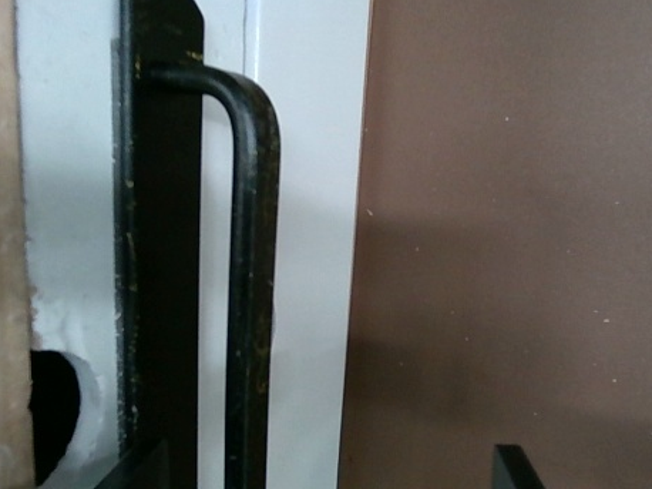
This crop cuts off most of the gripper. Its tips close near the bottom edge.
To land the fingertips on the handle seen at (248, 320), translate the gripper 0.02 m to the left, 0.05 m up and 0.02 m back.
